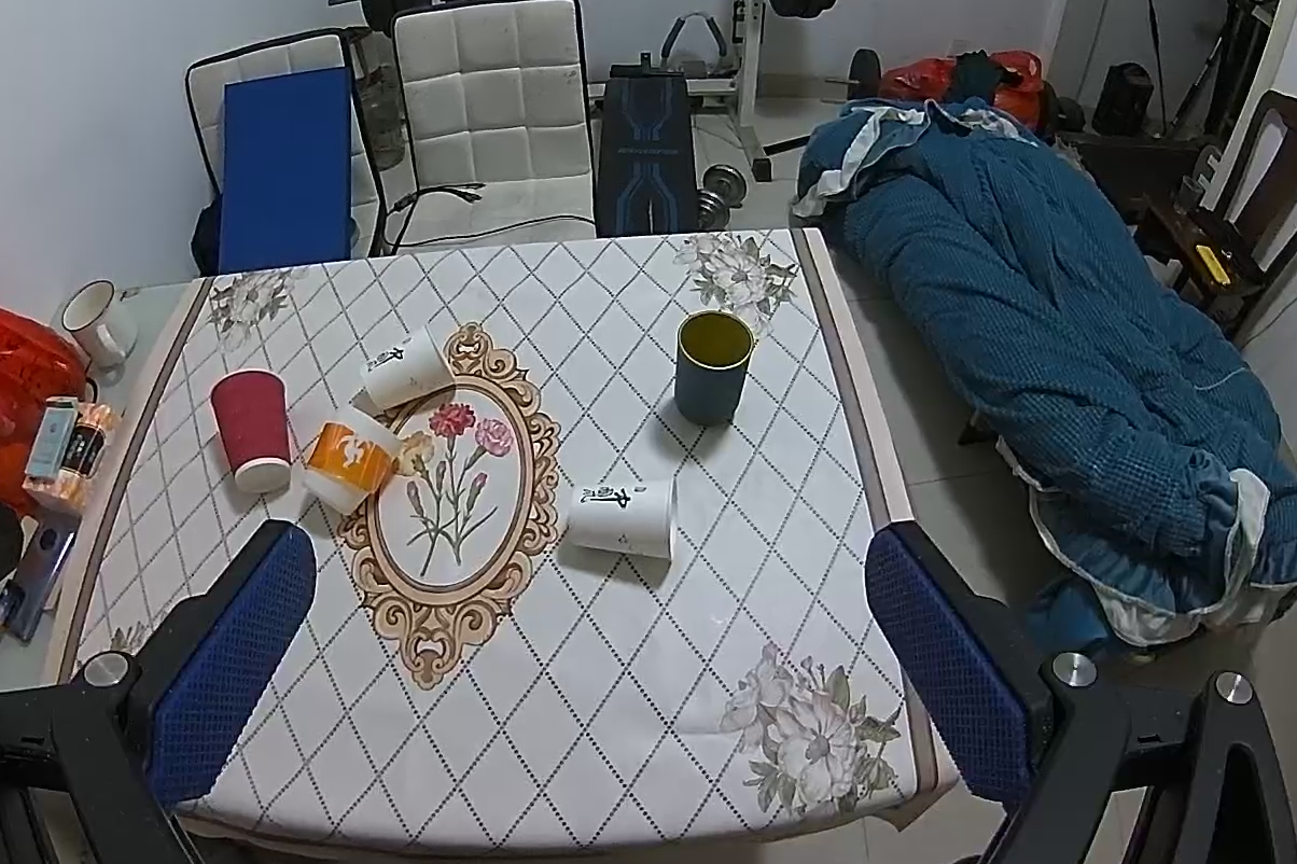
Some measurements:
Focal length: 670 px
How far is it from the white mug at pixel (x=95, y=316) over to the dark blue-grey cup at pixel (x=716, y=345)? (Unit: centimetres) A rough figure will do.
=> 82 centimetres.
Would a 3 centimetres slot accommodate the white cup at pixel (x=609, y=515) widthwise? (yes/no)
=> No.
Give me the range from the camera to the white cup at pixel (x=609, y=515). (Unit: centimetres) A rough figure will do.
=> 54 centimetres.
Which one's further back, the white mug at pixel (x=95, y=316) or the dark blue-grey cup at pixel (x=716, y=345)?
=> The white mug.
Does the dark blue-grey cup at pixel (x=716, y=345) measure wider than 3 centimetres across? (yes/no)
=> Yes.
